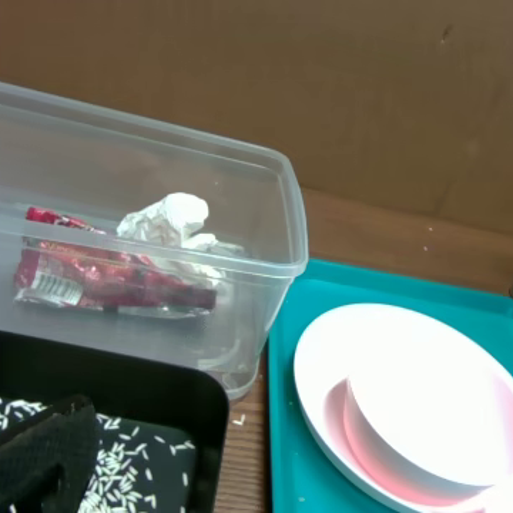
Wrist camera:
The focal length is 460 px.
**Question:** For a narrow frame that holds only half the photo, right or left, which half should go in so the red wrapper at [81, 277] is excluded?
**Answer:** Right.

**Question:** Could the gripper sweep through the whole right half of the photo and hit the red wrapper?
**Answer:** No.

